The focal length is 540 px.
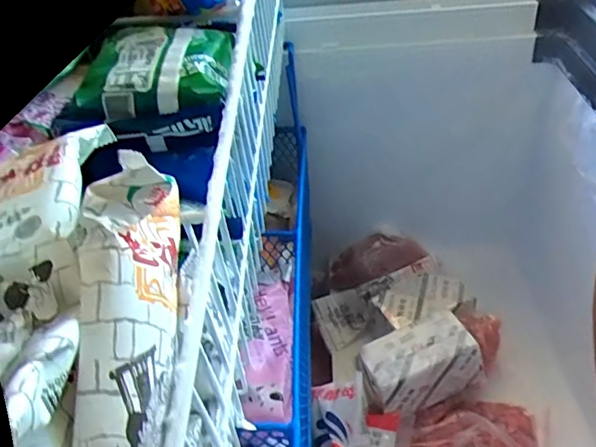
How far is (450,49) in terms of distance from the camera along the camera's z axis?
640 millimetres

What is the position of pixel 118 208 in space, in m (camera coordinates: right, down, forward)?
(-0.069, -0.006, 0.206)

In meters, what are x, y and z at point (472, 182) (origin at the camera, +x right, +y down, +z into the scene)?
(0.237, -0.056, 0.733)

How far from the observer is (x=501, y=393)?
0.65m

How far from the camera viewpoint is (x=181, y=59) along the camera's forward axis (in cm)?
33.4

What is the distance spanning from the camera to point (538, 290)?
679 millimetres

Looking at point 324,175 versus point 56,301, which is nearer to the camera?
point 56,301

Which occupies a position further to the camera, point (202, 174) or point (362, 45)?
point (362, 45)

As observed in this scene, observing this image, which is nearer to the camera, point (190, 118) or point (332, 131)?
point (190, 118)

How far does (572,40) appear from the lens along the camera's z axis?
23.53 inches

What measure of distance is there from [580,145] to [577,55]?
0.339 ft

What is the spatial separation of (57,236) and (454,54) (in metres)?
0.56

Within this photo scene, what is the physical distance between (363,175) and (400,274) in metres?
0.15

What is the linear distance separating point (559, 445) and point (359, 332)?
261mm

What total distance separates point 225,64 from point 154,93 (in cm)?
5.7

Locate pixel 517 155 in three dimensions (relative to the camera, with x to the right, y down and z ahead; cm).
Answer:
(28.5, -8.9, 70.3)

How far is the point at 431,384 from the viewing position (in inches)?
22.89

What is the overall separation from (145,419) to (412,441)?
1.500ft

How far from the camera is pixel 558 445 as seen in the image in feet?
1.93

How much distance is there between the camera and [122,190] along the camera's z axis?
0.681 feet

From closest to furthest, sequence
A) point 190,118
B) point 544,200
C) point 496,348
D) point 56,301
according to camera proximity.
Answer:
point 56,301 < point 190,118 < point 496,348 < point 544,200

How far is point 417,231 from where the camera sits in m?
0.80

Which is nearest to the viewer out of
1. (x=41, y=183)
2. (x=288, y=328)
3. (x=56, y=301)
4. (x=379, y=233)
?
(x=56, y=301)
